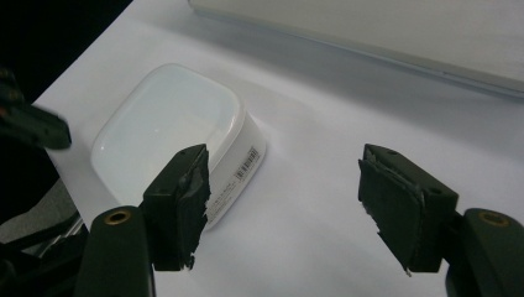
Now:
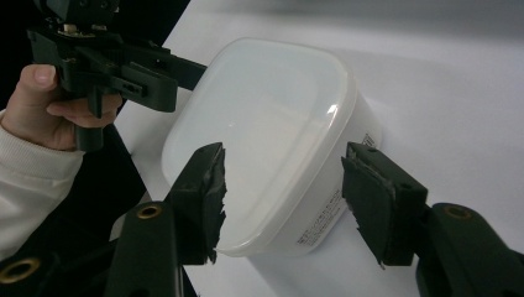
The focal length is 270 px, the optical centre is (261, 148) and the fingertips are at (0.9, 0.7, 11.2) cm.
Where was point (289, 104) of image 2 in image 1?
[202, 117]
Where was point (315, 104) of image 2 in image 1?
[219, 119]
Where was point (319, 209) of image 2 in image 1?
[215, 196]
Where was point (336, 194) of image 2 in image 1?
[229, 186]
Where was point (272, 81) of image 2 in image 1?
[191, 99]
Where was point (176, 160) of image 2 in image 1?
[106, 156]
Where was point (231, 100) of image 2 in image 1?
[159, 111]
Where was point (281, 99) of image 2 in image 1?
[197, 113]
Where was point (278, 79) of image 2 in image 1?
[196, 99]
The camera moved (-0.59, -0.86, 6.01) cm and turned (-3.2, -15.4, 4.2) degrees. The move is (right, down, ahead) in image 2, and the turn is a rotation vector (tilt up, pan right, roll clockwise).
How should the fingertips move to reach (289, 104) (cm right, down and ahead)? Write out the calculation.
In image 1: (202, 117)
Lens distortion: small
Without the rotation = (202, 117) rotated by (3.2, 15.4, -4.2) degrees = (273, 104)
Disparity in x = 273 - 289 = -16 px
Pixels from centre = 273 - 261 = 12 px
Depth = (focal length × move right - pixels from centre × move ahead) / disparity = (270 × (-0.59) - 12 × 6.01) / (-16) = (-159.3 - 72.12) / (-16) = -231.42 / (-16) = 14.5 cm
Right of the camera = (x - centre x) × depth / focal length = (289 - 261) × 14.5 / 270 = 1.5 cm
Down from the camera = (y - centre y) × depth / focal length = (104 - 148) × 14.5 / 270 = -2.4 cm
From the fingertips = (right, down, depth) - fingertips = (1.5, -2.4, 14.5) - (0.9, 0.7, 11.2) = (0.6, -3.1, 3.3) cm
Between the fingers? no
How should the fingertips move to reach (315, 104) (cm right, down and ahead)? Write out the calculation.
In image 1: (219, 119)
Lens distortion: small
Without the rotation = (219, 119) rotated by (3.2, 15.4, -4.2) degrees = (289, 104)
Disparity in x = 289 - 315 = -26 px
Pixels from centre = 289 - 261 = 28 px
Depth = (focal length × move right - pixels from centre × move ahead) / disparity = (270 × (-0.59) - 28 × 6.01) / (-26) = (-159.3 - 168.28) / (-26) = -327.58 / (-26) = 12.6 cm
Right of the camera = (x - centre x) × depth / focal length = (315 - 261) × 12.6 / 270 = 2.5 cm
Down from the camera = (y - centre y) × depth / focal length = (104 - 148) × 12.6 / 270 = -2.1 cm
From the fingertips = (right, down, depth) - fingertips = (2.5, -2.1, 12.6) - (0.9, 0.7, 11.2) = (1.6, -2.8, 1.4) cm
Between the fingers? no
